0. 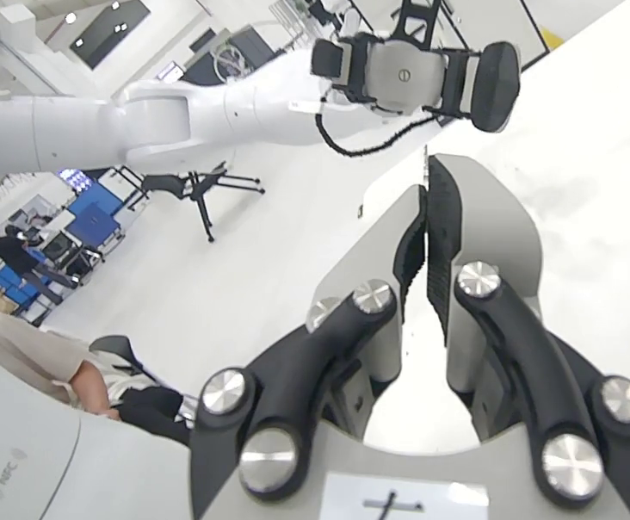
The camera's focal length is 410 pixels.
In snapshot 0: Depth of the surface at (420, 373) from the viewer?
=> Approx. 38.5cm
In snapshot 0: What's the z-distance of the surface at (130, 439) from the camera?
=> Approx. 47.5cm
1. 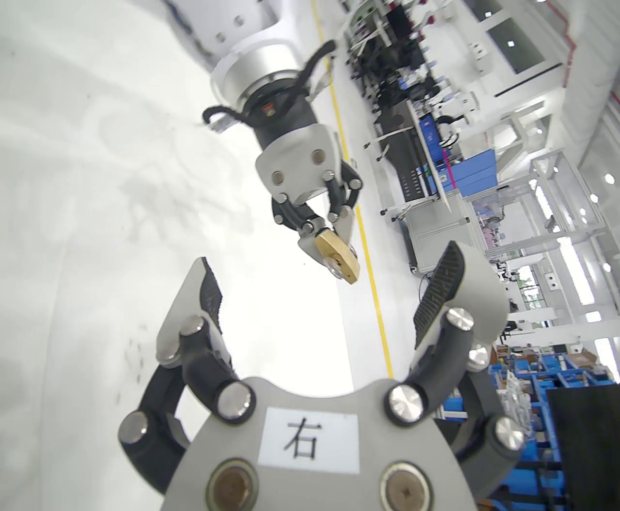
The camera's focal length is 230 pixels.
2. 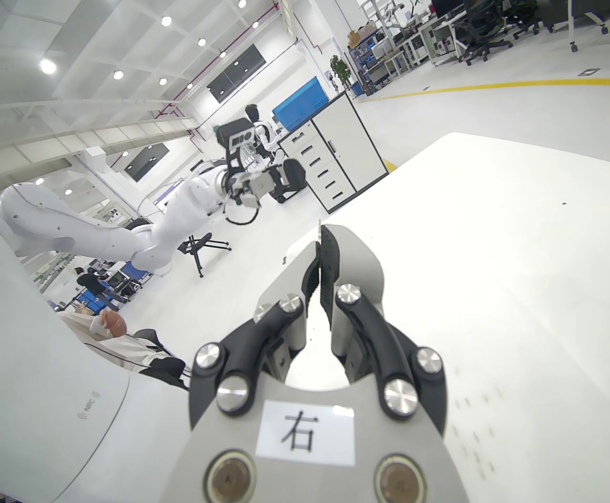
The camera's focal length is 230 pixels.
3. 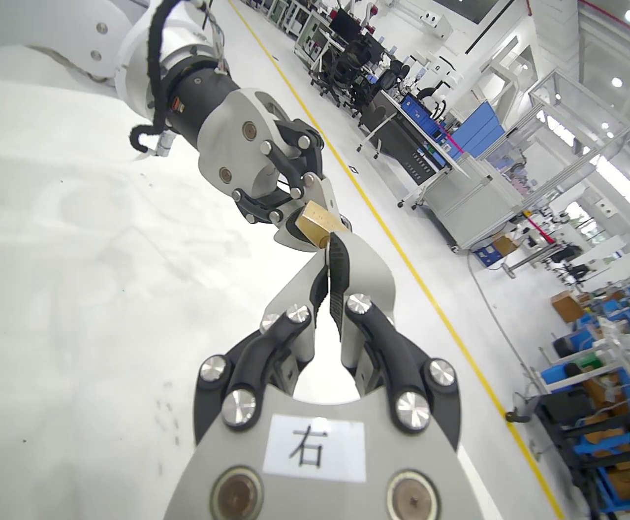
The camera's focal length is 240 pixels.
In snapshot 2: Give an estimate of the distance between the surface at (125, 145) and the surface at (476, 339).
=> Approx. 689.9cm
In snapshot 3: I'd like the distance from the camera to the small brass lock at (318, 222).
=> Approx. 15.2cm
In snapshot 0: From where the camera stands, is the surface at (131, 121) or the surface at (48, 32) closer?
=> The surface at (131, 121)
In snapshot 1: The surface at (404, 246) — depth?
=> Approx. 317.8cm
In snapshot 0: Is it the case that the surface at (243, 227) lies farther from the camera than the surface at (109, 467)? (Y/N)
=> Y
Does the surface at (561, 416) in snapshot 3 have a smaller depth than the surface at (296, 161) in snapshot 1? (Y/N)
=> N
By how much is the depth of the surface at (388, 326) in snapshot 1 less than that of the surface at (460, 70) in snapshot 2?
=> 131.9cm
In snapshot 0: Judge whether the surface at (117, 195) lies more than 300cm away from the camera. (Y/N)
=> Y
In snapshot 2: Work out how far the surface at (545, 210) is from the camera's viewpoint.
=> Approx. 28.7cm
